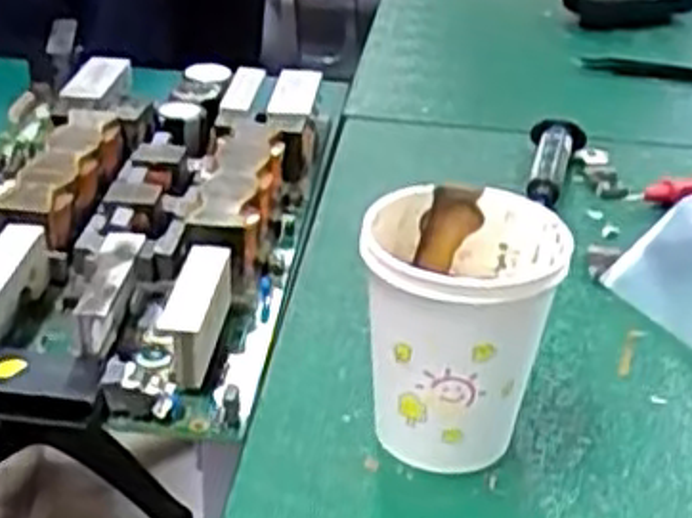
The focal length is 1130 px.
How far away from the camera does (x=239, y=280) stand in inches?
20.54

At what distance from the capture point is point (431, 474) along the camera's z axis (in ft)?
1.390

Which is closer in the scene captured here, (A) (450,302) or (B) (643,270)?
(A) (450,302)

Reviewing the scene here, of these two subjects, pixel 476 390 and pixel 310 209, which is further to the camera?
pixel 310 209

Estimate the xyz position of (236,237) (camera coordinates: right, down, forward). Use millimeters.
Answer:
(-49, -9, 505)

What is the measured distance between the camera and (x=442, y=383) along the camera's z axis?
400 millimetres

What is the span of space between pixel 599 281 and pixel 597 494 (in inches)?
6.12

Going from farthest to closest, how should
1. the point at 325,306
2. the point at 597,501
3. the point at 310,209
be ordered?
the point at 310,209 → the point at 325,306 → the point at 597,501

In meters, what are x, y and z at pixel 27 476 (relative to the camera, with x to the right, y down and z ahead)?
(-0.446, 0.305, 1.556)

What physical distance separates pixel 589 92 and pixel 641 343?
0.309 m

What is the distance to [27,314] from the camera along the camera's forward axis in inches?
19.74

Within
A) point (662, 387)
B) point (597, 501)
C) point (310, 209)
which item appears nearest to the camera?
point (597, 501)

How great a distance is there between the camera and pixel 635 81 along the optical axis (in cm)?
80.9

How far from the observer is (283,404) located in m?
0.460

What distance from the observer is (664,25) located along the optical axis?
93.5 cm

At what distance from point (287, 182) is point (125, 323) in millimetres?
164

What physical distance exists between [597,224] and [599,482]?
221 millimetres

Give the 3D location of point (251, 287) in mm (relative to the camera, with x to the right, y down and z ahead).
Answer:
(-44, 13, 526)

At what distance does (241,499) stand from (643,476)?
15.3 centimetres

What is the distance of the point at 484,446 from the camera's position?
0.419 metres

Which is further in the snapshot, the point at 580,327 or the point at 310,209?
the point at 310,209

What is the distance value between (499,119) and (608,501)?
354mm

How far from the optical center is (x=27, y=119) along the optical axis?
2.323 feet
